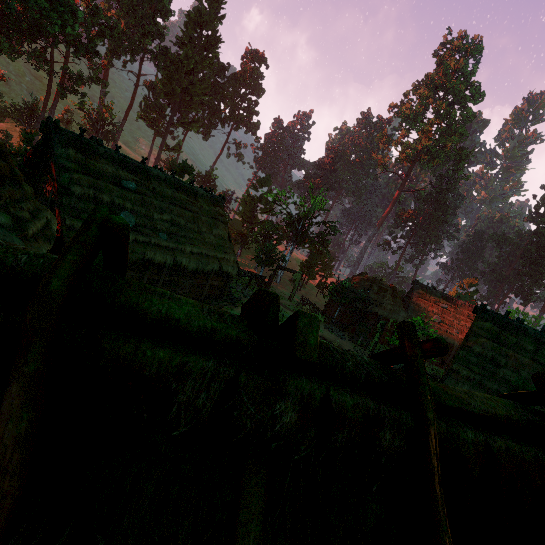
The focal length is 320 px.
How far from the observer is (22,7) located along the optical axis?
3331 cm

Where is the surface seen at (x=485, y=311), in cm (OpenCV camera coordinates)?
(1378, 254, 2079)

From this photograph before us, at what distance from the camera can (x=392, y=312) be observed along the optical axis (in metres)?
34.9

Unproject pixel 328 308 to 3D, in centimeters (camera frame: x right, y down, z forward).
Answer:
(694, 451, 3975)

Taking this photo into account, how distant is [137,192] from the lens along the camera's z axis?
1858 centimetres

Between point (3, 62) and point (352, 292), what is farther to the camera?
point (3, 62)

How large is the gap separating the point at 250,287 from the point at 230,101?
44.2 m

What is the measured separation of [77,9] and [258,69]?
35992mm

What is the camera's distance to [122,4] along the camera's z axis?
45.5 metres

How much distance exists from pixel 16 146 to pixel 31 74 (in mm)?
48805

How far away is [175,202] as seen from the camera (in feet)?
69.1

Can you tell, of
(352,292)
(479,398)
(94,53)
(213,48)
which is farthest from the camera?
(213,48)

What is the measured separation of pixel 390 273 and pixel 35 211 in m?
69.0

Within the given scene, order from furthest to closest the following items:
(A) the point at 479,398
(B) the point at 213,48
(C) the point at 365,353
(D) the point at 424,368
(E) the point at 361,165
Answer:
(E) the point at 361,165
(B) the point at 213,48
(C) the point at 365,353
(A) the point at 479,398
(D) the point at 424,368

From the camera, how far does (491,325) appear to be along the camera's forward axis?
1991cm

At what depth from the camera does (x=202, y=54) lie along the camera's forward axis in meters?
51.0

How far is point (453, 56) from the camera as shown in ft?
207

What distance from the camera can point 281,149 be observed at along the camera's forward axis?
237 ft

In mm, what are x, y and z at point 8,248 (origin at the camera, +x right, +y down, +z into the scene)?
(-1420, -128, 1712)

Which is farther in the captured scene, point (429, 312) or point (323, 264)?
point (323, 264)

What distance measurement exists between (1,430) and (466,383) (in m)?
20.9

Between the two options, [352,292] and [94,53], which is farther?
[94,53]

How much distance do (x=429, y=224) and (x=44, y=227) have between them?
68620 millimetres
